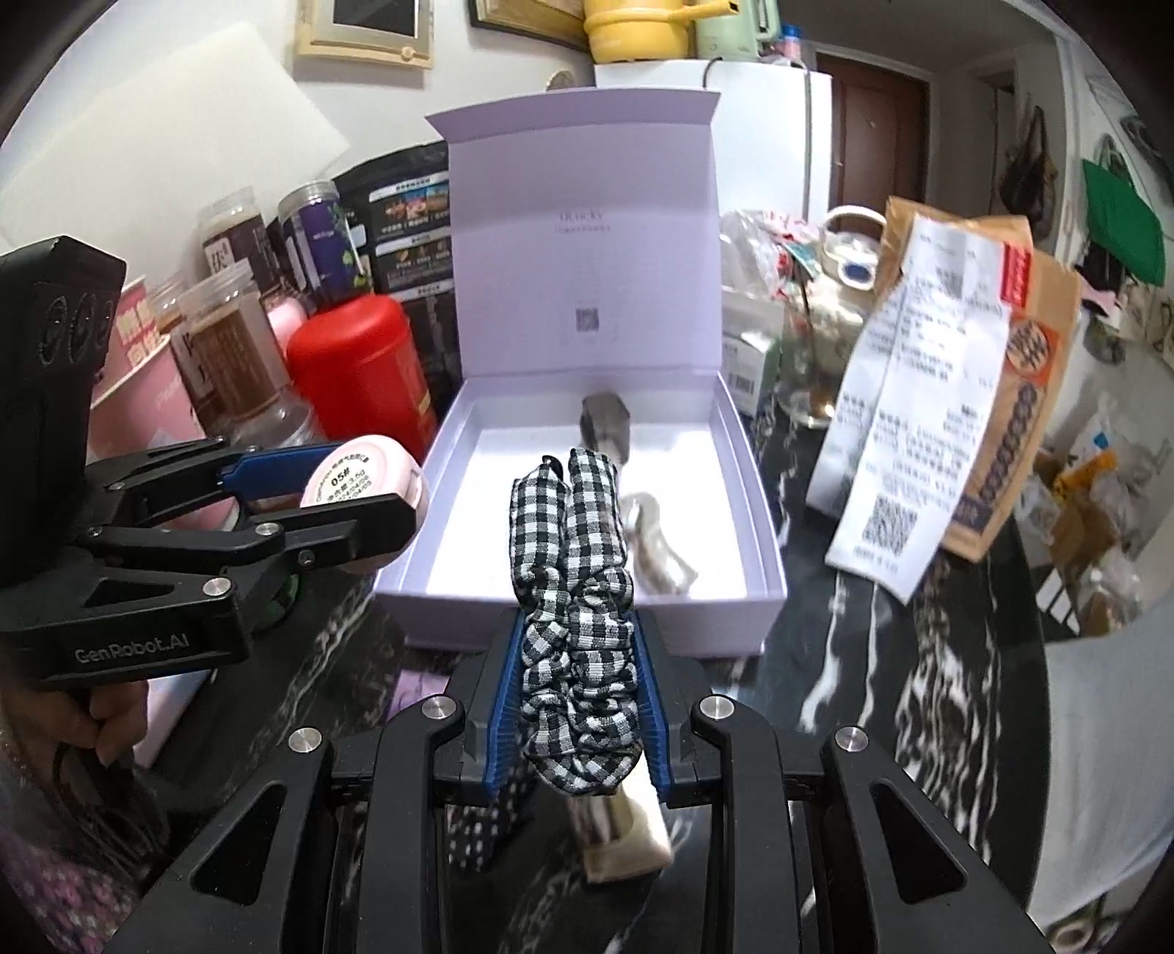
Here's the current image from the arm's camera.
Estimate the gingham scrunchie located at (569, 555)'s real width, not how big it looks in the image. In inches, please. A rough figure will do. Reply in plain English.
Edge to edge, the gingham scrunchie located at (569, 555) spans 1 in.
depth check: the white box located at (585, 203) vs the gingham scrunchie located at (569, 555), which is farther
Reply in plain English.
From the camera's viewpoint, the farther of the white box located at (585, 203) and the gingham scrunchie located at (569, 555) is the white box.
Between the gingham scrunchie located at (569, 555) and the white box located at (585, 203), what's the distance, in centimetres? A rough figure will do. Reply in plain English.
The gingham scrunchie located at (569, 555) and the white box located at (585, 203) are 31 cm apart.
